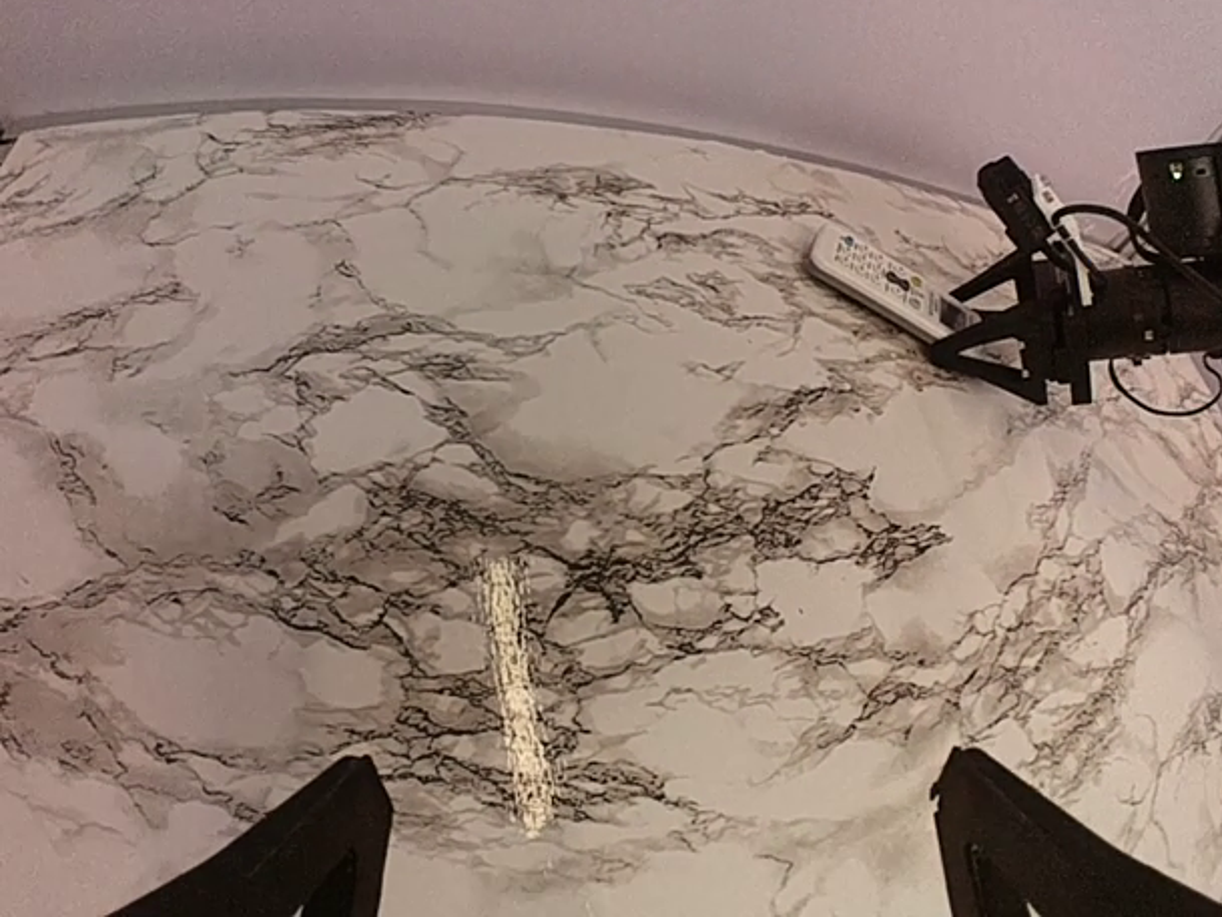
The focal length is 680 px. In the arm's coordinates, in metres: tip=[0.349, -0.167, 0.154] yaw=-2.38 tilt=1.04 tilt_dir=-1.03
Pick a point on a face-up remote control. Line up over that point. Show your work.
Face-up remote control: at (849, 265)
Going straight down, the gripper lands at: (522, 821)
Gap right in the picture ≈ 0.178 m
Gap up in the picture ≈ 0.318 m
Picture right, in the arm's axes = (cos(yaw), sin(yaw)) = (cos(-2.38), sin(-2.38)) = (-0.724, -0.690)
Picture up, in the arm's axes = (-sin(yaw), cos(yaw)) = (0.690, -0.724)
Move = gap right × picture right + gap up × picture up = 0.178 × (-0.724, -0.690) + 0.318 × (0.690, -0.724) = (0.091, -0.353) m
Target = tip + move = (0.349, -0.167) + (0.091, -0.353) = (0.440, -0.520) m
Length of the move = √(0.091² + (-0.353)²) = 0.365 m
Lined up already (within 0.02 m)? 0.365 ≥ 0.02, so no
